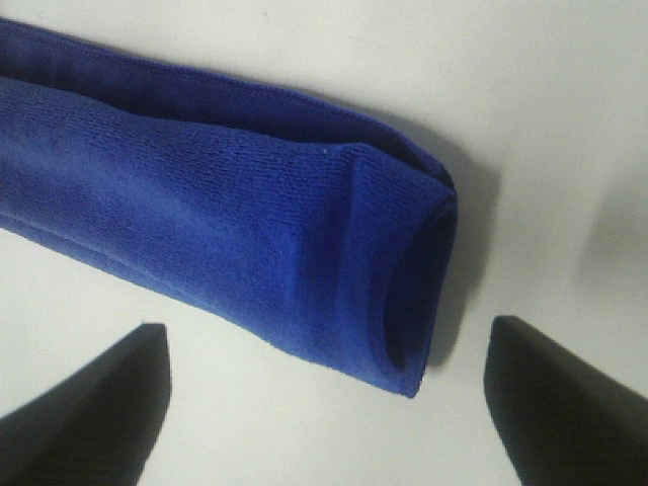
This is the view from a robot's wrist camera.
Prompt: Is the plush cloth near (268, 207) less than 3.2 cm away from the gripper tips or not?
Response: no

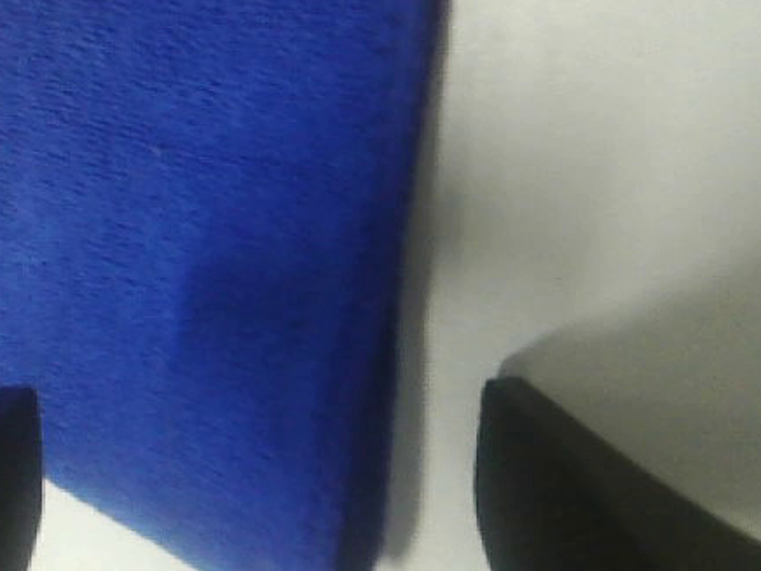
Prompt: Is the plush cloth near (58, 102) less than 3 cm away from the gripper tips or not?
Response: no

